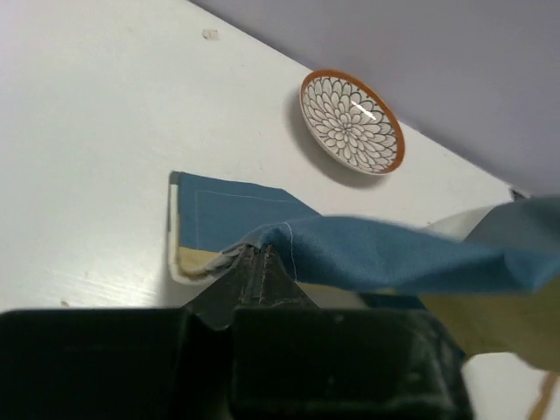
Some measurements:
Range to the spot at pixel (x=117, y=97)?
About 16.2 in.
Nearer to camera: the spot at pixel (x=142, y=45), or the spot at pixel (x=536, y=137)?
The spot at pixel (x=142, y=45) is closer to the camera.
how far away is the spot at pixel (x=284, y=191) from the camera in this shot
The spot at pixel (x=284, y=191) sits about 18.3 in away.
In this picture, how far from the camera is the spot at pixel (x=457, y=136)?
Around 28.2 in.
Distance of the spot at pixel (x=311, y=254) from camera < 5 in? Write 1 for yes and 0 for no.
0
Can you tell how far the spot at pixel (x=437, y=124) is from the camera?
I'd estimate 27.6 in.
